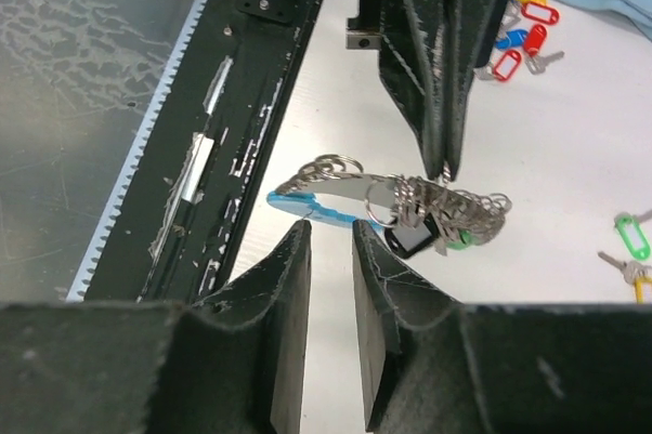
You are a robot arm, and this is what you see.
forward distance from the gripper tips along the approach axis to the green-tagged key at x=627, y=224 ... 17 cm
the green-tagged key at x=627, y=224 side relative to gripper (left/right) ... Right
